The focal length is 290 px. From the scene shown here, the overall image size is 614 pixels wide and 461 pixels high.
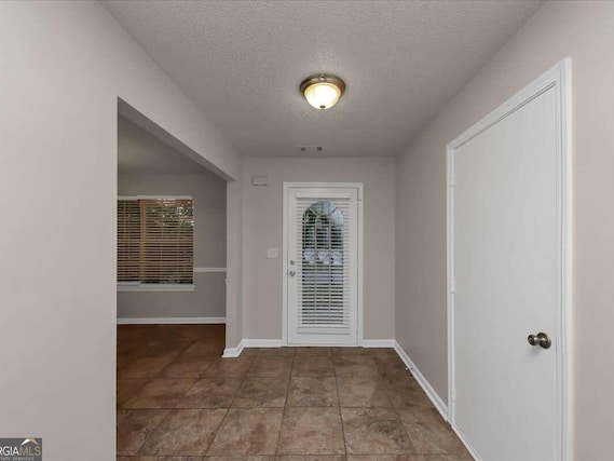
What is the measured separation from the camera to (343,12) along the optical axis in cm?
128

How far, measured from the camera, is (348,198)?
12.3ft

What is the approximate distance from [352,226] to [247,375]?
2090 mm

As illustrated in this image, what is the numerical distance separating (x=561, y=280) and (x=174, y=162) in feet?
14.0

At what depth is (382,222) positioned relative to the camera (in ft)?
12.3

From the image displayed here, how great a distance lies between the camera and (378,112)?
234cm

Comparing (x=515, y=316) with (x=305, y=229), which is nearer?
(x=515, y=316)

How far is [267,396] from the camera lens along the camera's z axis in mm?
2563

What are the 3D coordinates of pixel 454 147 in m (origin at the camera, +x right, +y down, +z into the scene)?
(1.06, -0.60, 2.03)

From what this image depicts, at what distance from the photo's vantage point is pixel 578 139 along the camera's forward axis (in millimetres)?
1057

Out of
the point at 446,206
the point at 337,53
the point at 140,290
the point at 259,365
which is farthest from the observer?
the point at 140,290

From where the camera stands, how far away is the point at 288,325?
375cm

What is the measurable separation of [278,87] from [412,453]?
2.55 meters

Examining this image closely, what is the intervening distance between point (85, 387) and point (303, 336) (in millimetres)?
2768

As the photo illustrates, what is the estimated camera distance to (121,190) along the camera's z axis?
481 cm

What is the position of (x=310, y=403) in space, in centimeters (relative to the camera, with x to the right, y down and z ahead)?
(3, 145, 244)

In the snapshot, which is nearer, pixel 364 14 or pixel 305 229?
pixel 364 14

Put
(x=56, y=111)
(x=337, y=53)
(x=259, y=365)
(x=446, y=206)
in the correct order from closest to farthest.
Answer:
(x=56, y=111), (x=337, y=53), (x=446, y=206), (x=259, y=365)

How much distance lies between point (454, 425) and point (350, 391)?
89 centimetres

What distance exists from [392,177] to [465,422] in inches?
106

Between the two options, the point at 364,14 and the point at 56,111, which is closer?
the point at 56,111

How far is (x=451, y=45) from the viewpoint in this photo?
149 centimetres

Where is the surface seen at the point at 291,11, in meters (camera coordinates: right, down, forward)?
(-0.06, -0.97, 1.29)
